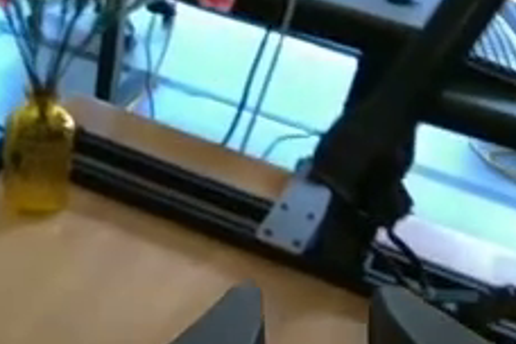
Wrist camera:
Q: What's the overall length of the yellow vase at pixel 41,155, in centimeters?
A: 12.6
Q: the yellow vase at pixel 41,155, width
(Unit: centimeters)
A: 6.7
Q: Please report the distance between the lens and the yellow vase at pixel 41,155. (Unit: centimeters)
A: 70.3
